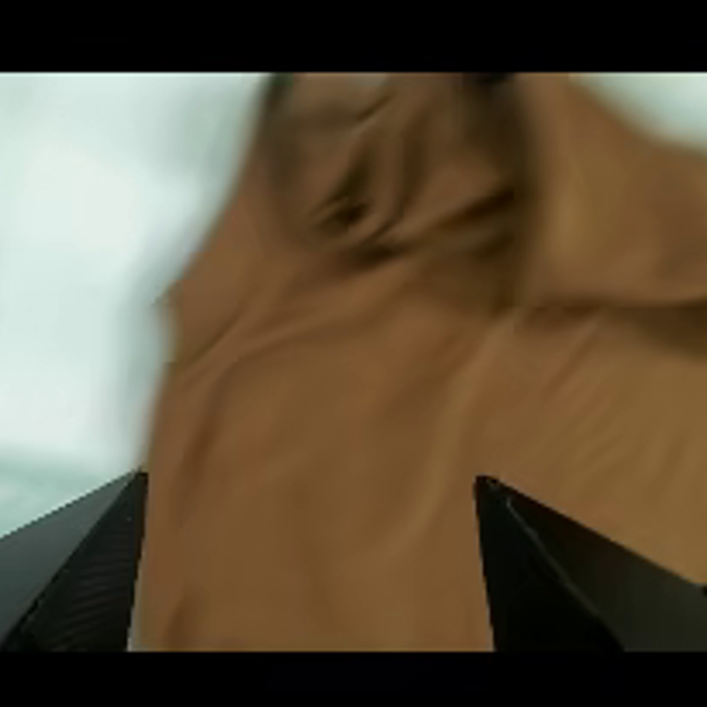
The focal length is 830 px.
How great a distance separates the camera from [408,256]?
0.33m

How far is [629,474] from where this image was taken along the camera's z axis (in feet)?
1.39

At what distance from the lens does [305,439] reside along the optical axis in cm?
33.3

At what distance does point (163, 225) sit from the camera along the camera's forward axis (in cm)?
28.0

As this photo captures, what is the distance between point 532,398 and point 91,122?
22.3cm

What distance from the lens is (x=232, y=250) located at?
0.961 feet

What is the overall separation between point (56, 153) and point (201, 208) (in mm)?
50

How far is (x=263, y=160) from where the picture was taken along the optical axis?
0.29 m

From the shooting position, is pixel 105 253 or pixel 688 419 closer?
pixel 105 253

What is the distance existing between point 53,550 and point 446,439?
28.7 centimetres

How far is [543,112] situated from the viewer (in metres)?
0.33

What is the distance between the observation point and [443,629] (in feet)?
1.31

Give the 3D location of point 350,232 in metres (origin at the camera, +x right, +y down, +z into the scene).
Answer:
(-0.001, -0.045, 0.312)

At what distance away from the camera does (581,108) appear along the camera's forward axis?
334 millimetres

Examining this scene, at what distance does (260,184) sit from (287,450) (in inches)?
4.20

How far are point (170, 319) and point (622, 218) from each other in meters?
0.20

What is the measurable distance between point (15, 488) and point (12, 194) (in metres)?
0.10

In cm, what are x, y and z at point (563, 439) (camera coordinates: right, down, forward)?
(9.9, 4.1, 39.5)

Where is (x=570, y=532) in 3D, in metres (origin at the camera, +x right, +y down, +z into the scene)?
(0.025, 0.021, 0.097)

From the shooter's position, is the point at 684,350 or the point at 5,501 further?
the point at 684,350
